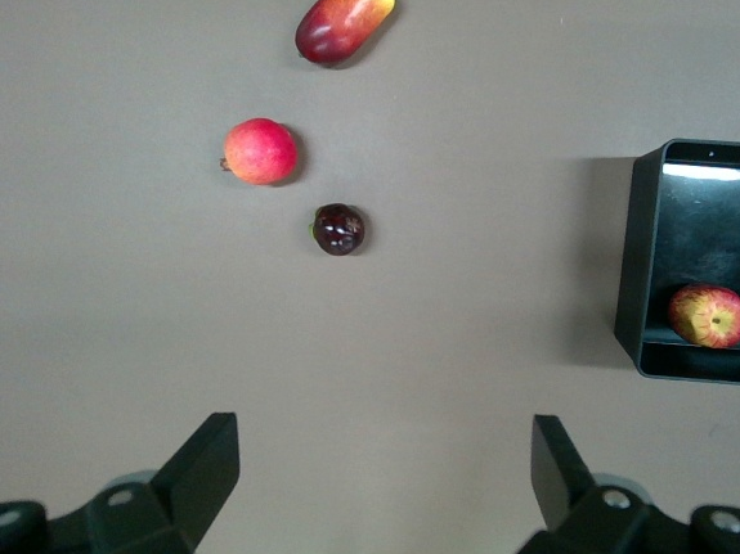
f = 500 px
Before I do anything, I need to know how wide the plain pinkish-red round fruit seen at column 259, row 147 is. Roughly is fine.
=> 0.08 m
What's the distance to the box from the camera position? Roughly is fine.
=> 0.58 m
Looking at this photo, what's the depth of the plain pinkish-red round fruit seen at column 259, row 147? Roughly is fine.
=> 0.55 m
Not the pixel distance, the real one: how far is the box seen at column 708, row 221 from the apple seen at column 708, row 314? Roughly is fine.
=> 0.12 m
